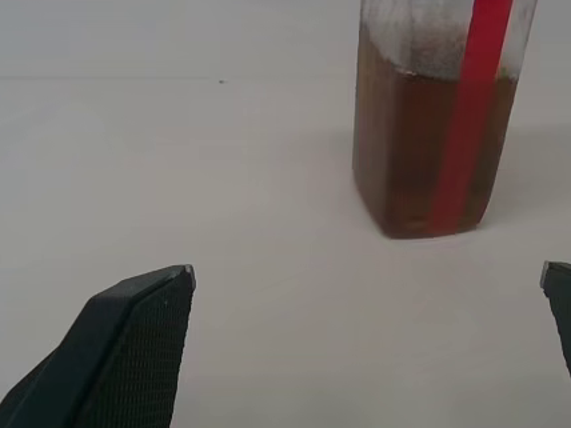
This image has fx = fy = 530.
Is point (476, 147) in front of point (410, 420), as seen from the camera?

no

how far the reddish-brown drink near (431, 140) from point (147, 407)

13.4 cm

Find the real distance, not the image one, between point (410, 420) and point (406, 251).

7.7 cm

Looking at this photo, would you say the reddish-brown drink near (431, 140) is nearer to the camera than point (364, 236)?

yes

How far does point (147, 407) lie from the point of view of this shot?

7.6 cm

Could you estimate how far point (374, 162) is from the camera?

19.7 cm

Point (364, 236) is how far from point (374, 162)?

3.0 cm

